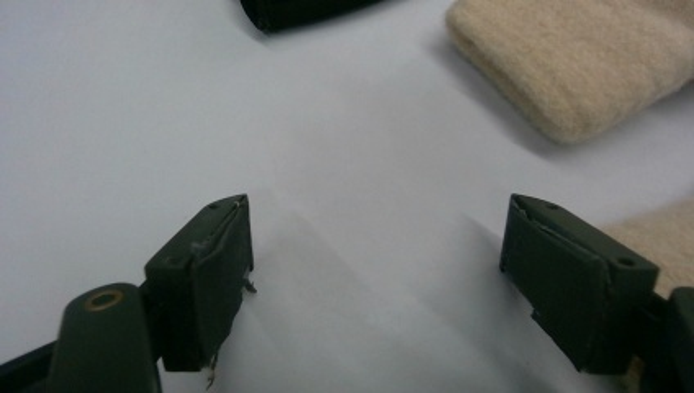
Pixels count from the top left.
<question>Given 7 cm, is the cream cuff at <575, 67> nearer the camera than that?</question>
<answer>No</answer>
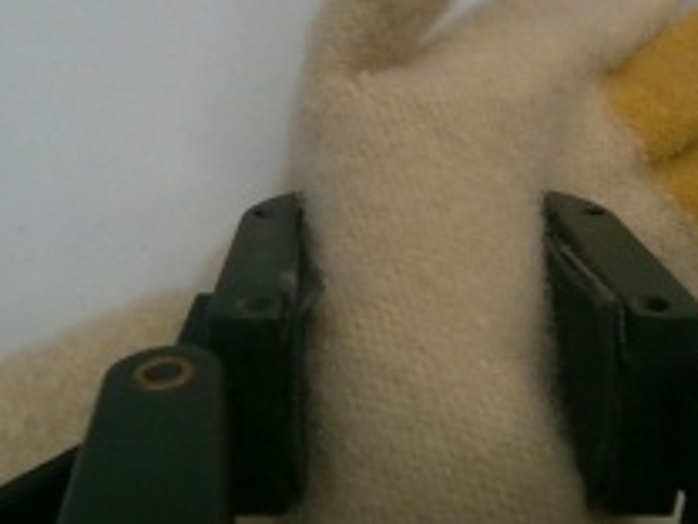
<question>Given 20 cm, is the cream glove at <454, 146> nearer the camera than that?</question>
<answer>Yes</answer>
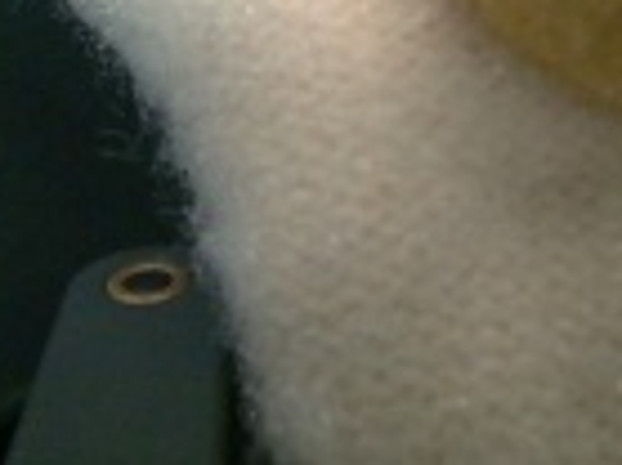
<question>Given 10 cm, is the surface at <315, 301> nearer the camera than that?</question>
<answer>Yes</answer>
